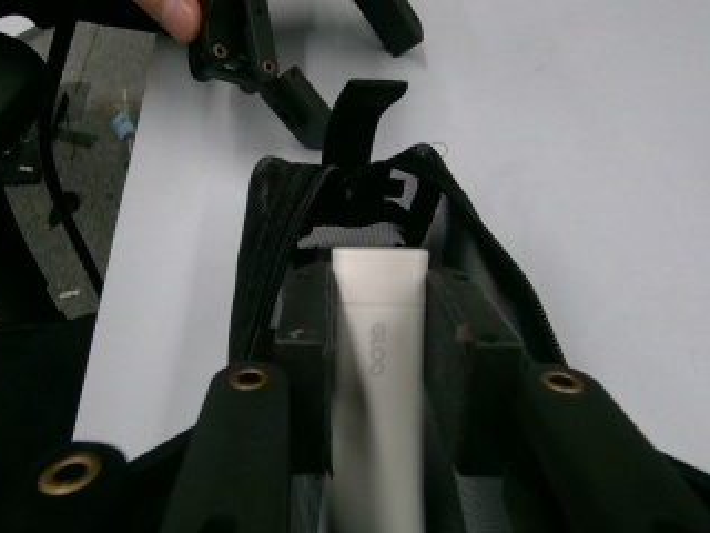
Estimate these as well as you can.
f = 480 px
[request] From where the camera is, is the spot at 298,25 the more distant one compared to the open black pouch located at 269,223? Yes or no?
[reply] Yes.
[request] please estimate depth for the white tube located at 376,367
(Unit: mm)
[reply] 93
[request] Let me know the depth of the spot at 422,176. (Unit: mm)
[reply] 150
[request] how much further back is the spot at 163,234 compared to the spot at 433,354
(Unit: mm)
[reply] 128
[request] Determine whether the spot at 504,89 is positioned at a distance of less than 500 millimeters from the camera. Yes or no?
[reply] Yes.
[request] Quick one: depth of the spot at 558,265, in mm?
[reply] 212
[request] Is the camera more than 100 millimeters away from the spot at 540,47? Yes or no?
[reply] Yes.
